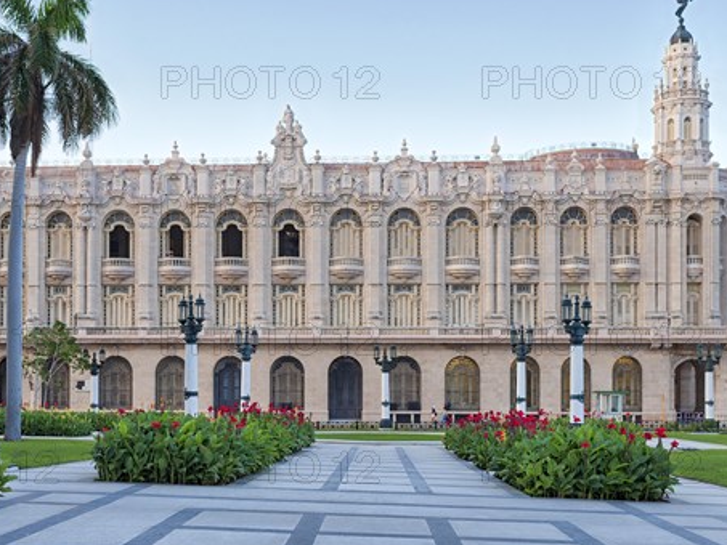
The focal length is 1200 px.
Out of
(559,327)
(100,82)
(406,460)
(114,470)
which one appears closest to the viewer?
(114,470)

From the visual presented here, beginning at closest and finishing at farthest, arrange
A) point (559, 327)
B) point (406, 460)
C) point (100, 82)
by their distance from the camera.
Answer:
point (406, 460) → point (100, 82) → point (559, 327)

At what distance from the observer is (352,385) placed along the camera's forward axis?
2907 inches

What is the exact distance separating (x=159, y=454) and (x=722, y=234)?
57743mm

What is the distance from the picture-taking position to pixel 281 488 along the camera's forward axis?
22.5m

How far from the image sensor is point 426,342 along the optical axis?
238ft

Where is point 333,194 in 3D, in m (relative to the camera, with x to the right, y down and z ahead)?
(-1.87, -4.77, 73.60)

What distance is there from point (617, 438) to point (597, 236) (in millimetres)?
51791

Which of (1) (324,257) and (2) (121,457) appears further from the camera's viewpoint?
(1) (324,257)

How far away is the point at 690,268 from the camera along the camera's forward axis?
239 ft

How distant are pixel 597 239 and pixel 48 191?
33929 mm

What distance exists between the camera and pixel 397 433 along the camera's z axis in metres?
57.4

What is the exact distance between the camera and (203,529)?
15353 millimetres

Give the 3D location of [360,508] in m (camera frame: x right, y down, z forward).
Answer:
(-0.05, 3.68, 18.73)

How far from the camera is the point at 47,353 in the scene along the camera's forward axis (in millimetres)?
67198

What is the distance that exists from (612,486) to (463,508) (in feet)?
12.8

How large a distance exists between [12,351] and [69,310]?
3527cm

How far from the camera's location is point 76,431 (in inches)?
1840

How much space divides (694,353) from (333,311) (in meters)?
21.8

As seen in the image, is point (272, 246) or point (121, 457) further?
point (272, 246)

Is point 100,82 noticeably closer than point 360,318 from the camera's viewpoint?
Yes

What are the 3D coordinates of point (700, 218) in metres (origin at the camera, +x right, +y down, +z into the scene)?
(20.29, -3.25, 73.16)

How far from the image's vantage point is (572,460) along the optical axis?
2206cm
